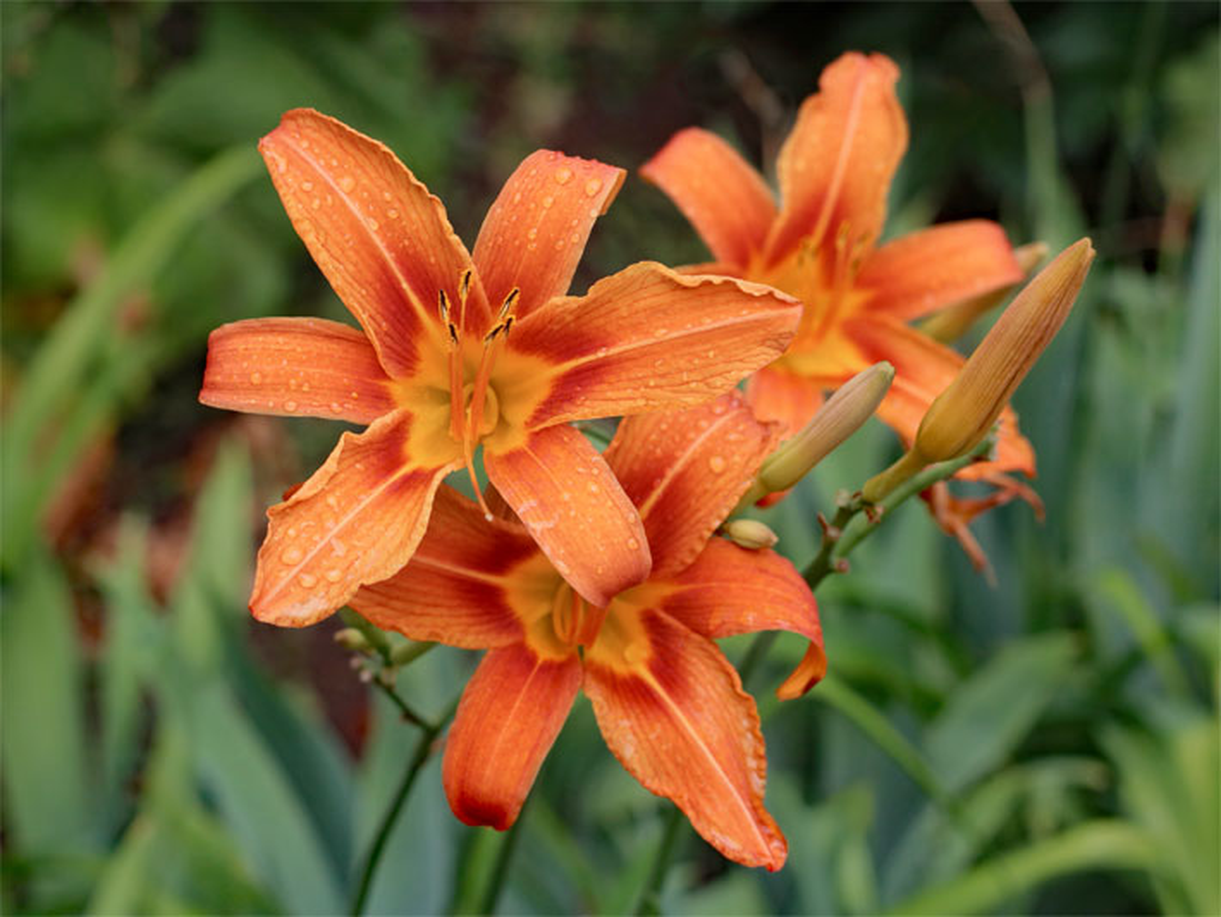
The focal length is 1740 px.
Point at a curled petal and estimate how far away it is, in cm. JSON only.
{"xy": [654, 341], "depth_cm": 29.9}
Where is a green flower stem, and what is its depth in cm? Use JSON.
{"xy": [398, 804], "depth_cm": 34.1}
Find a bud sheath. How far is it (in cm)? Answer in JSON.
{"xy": [1003, 358], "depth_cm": 30.4}
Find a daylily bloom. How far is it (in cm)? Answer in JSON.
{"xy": [468, 363], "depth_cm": 32.7}
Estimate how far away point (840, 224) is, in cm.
38.8
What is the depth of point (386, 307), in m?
0.31
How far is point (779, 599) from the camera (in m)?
0.31
